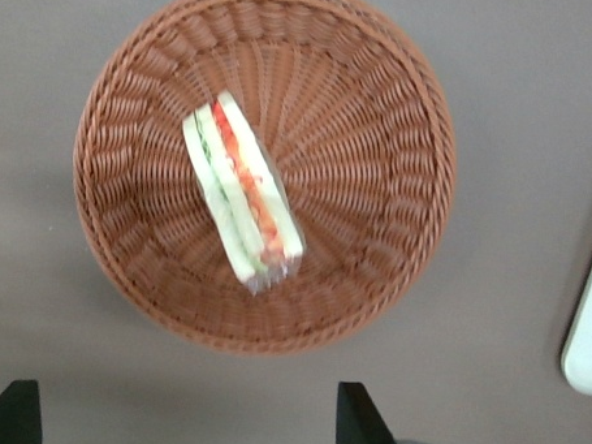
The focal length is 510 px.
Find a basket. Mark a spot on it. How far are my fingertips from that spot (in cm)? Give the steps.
Where the fingertips would meet: at (192, 388), depth ≈ 16.3 cm
Basket: at (344, 102), depth ≈ 41.3 cm
Forward = object depth − fingertip depth = 41.3 − 16.3 = 25.0 cm
Right of the fingertips ≈ 10.6 cm
Down from the fingertips ≈ -15.4 cm
Straight-line distance = √(forward² + right² + down²) = √(25.0² + 10.6² + (-15.4)²) = 31.2 cm
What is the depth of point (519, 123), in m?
0.432
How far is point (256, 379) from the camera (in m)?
0.495
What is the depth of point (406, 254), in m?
0.409
